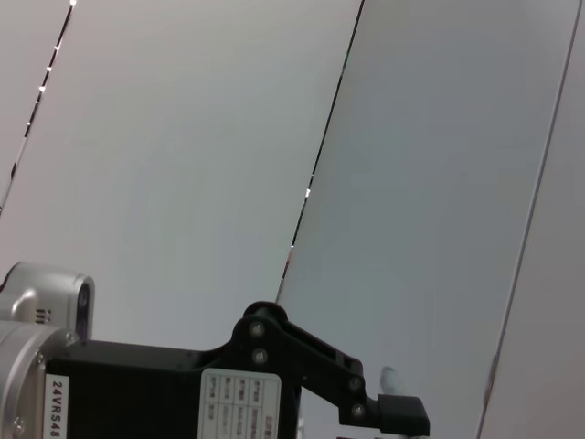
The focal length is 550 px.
The distance from the camera to the spot at pixel column 36, row 93 is 26.2in.
The distance from the camera to the spot at pixel column 259, row 26 is 32.1in.
The distance from the camera to the spot at pixel column 543, row 119 is 22.5in.
The distance from the camera to the spot at pixel column 6, row 208 is 26.0in.
